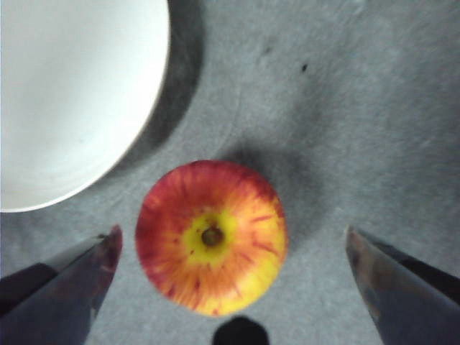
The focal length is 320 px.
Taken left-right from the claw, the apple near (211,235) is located 1.0 centimeters to the left.
